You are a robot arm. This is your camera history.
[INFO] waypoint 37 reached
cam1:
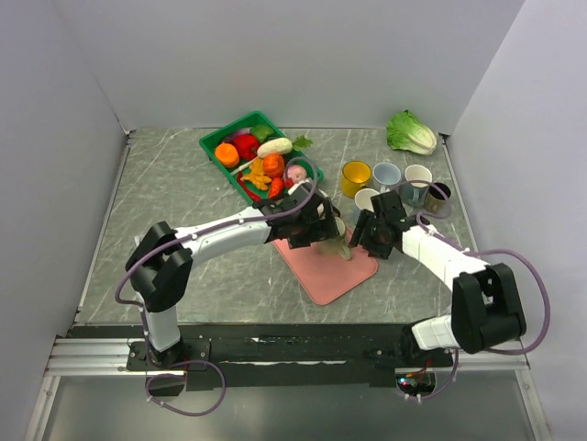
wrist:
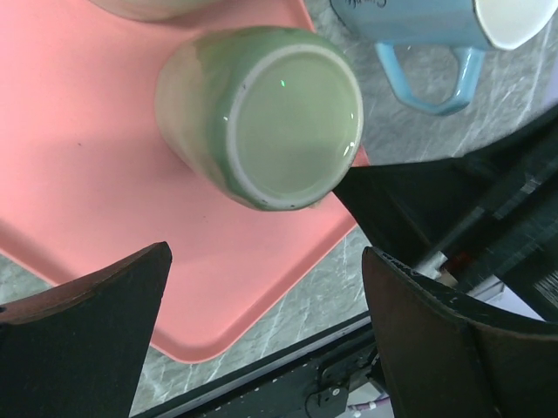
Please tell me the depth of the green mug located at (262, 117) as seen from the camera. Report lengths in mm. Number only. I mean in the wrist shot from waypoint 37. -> 131
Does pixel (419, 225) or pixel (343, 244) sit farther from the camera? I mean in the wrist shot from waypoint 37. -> pixel (343, 244)
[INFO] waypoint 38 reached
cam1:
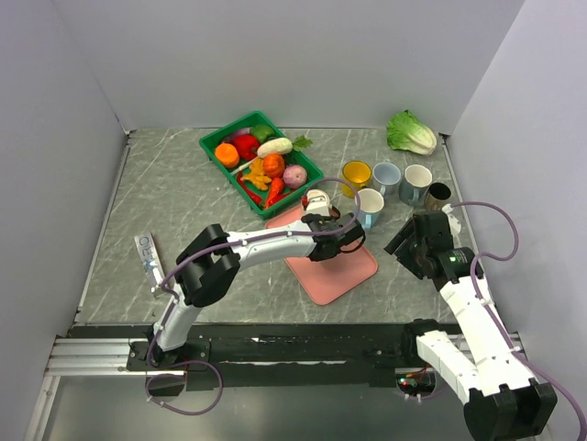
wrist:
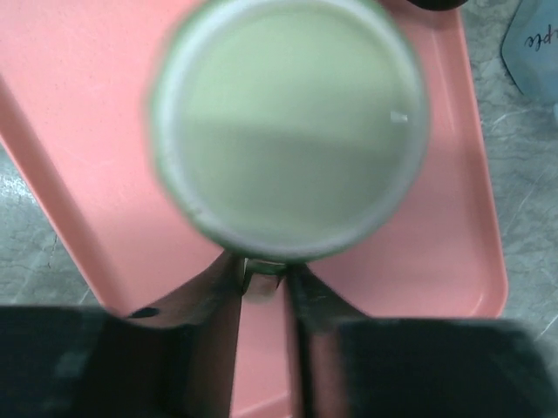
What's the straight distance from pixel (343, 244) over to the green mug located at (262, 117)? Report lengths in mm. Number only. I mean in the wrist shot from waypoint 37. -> 221
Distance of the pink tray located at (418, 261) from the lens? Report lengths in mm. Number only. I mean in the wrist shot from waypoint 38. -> 210
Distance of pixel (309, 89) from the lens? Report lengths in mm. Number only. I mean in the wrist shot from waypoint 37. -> 138
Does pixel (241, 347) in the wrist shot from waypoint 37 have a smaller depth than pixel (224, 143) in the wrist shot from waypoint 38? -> no
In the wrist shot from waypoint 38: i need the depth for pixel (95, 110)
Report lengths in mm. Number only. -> 163
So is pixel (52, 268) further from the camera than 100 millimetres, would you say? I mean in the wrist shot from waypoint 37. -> yes
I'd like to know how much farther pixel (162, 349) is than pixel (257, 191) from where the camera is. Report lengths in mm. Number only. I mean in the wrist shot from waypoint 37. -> 112
